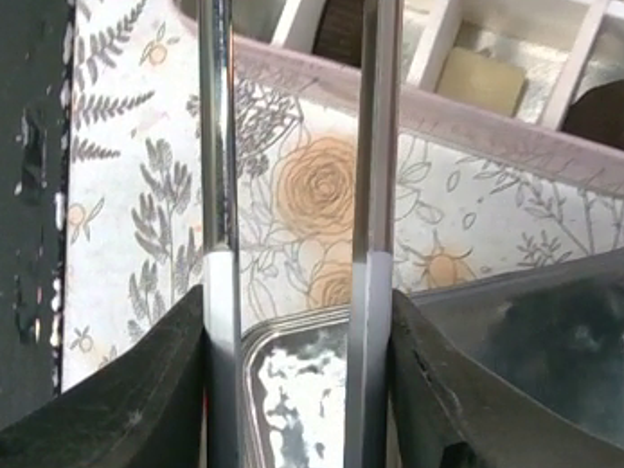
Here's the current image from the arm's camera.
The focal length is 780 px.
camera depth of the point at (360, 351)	11.8 cm
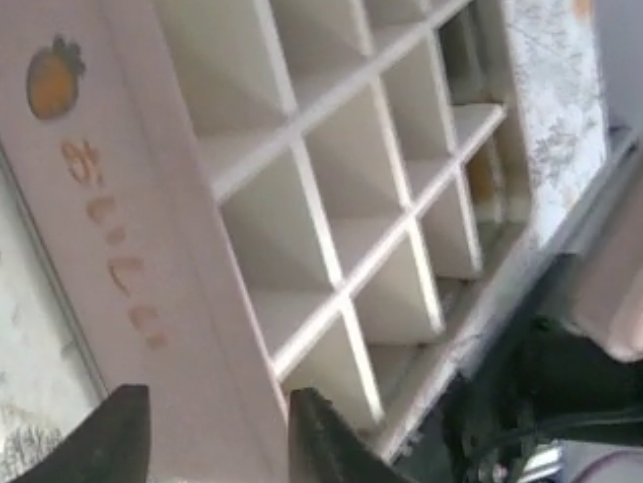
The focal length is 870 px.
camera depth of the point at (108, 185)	18.2 cm
